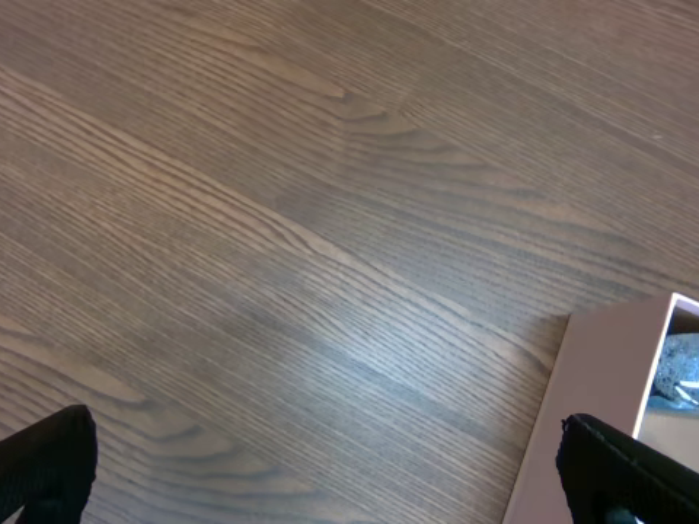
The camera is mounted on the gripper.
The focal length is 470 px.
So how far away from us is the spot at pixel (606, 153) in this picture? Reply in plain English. The z-distance from the camera to the spot at pixel (606, 153) is 41.3 cm.
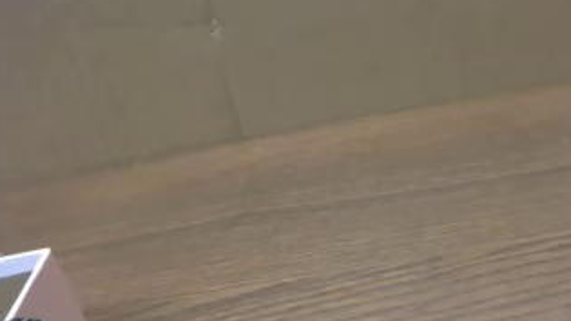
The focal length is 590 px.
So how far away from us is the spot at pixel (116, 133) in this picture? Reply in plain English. The z-distance from the camera to the spot at pixel (116, 133) is 65.3 cm.
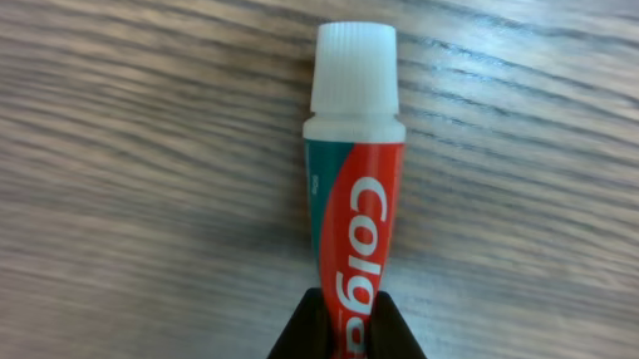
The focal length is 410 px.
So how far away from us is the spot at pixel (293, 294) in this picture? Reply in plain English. The z-distance from the camera to the spot at pixel (293, 294) is 12.1 cm.
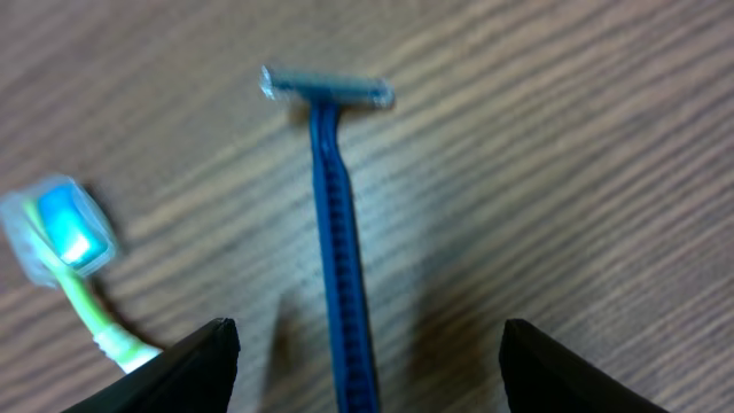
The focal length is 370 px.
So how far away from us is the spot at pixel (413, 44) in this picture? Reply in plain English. The z-distance from the camera to the spot at pixel (413, 44) is 13.9 cm.
